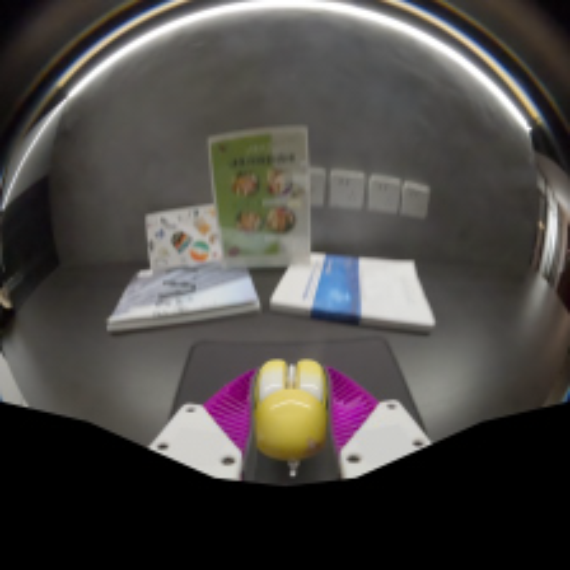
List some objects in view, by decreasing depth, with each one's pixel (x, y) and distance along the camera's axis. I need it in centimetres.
- white patterned card: [187, 235]; 53.0 cm
- white wall socket: [347, 187]; 50.0 cm
- white wall socket: [385, 192]; 49.8 cm
- white wall socket: [416, 197]; 49.5 cm
- white wall socket: [316, 174]; 49.1 cm
- green menu sign: [260, 179]; 43.2 cm
- white book with blue band: [370, 291]; 41.2 cm
- white and blue book: [176, 296]; 40.9 cm
- black mouse pad: [370, 362]; 28.4 cm

